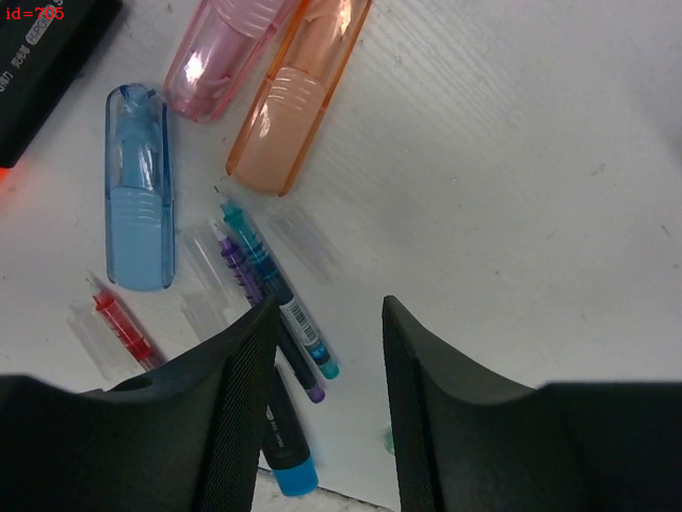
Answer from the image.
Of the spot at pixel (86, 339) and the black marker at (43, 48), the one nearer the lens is the black marker at (43, 48).
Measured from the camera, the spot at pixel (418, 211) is 19.4 cm away.
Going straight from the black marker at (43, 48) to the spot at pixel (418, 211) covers 15.1 cm.
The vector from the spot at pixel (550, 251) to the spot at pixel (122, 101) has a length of 20.5 cm.
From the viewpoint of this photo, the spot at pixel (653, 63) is 17.3 cm away.
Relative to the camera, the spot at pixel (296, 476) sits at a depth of 25.7 cm.
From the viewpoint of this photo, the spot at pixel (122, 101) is 14.5 cm away.
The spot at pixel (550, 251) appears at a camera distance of 21.6 cm.
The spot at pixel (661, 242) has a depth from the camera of 22.4 cm.
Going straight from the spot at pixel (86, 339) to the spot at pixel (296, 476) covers 14.6 cm.
